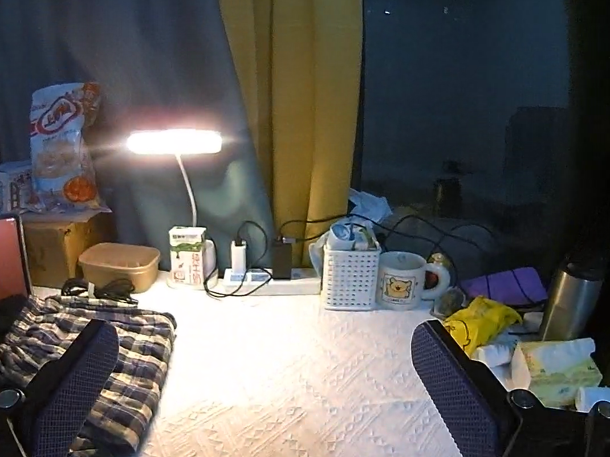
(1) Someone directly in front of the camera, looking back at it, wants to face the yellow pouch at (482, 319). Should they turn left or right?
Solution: left
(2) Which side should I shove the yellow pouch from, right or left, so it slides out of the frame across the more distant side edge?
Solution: right
